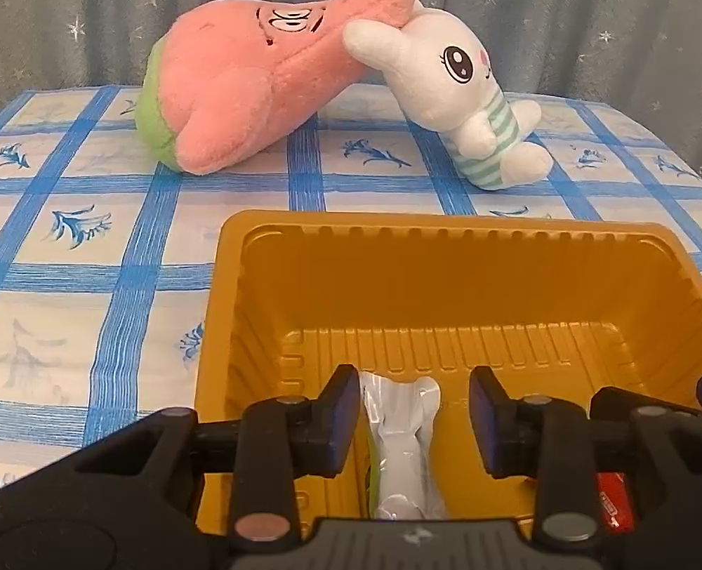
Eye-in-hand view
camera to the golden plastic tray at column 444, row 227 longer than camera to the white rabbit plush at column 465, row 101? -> No.
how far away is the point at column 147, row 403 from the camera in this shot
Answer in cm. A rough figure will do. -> 26
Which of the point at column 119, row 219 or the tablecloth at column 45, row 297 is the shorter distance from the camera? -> tablecloth at column 45, row 297
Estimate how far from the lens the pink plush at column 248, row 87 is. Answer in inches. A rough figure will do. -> 13
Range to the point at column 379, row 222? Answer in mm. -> 272
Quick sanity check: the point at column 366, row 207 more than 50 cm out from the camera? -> No.
